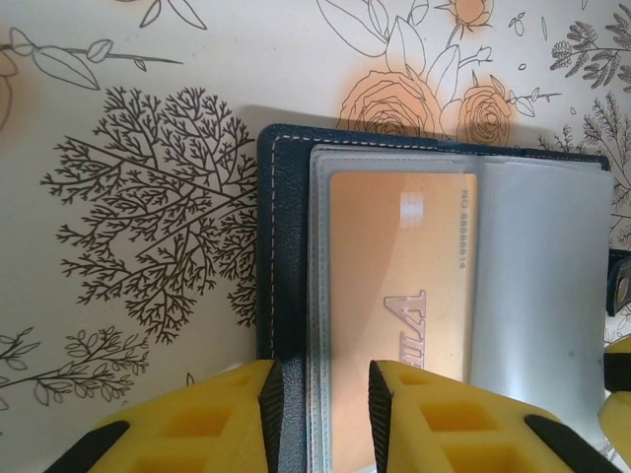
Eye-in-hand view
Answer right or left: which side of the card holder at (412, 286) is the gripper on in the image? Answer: left
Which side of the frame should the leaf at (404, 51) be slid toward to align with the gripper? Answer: left
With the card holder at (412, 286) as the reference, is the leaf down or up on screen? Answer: up
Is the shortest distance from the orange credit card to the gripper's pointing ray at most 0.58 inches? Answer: No
